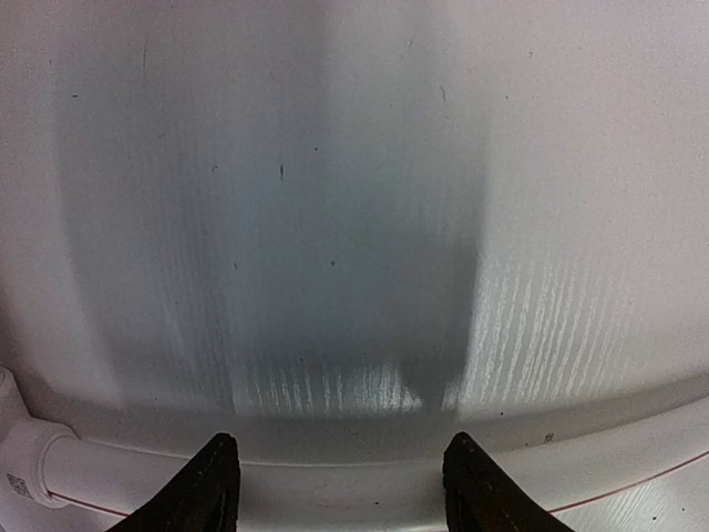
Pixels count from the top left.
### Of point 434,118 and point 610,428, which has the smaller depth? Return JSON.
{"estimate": "point 434,118"}

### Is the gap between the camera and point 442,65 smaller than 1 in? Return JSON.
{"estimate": false}

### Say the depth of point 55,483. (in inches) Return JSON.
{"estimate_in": 3.4}

